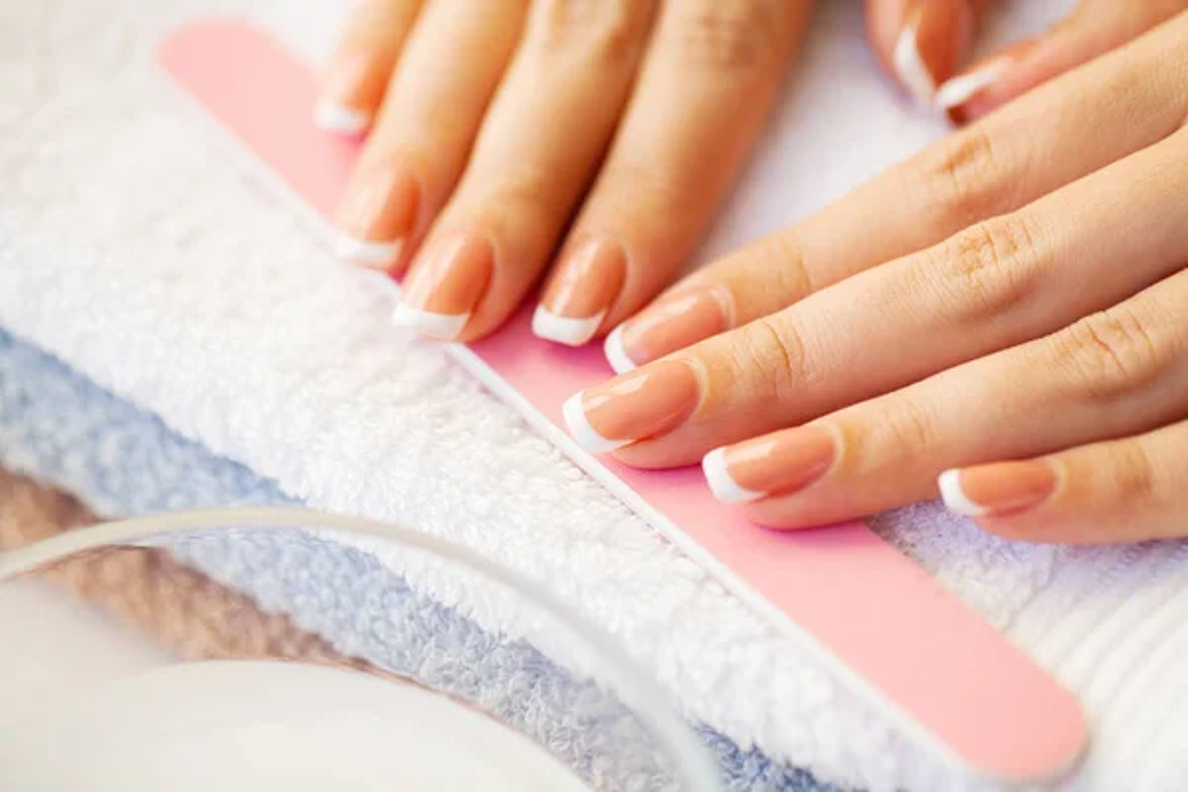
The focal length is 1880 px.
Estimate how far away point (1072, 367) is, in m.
0.290
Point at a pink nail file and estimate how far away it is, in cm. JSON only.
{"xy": [763, 569], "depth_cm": 27.7}
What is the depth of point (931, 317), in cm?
30.1
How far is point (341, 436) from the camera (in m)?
0.300
